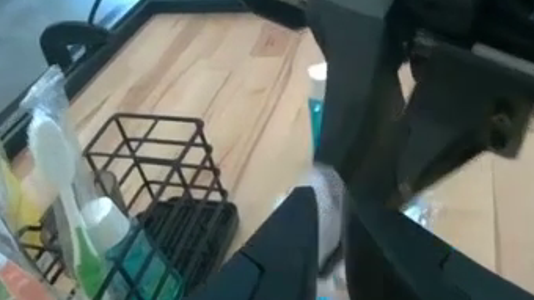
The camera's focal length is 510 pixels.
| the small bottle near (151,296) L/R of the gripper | Left. |
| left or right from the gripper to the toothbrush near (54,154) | Left. |
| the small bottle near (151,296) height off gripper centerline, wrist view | Down 154 mm. |
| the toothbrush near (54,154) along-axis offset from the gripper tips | 88 mm. |
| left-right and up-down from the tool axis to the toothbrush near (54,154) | Left 104 mm, down 32 mm. |
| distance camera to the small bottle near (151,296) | 303 mm. |
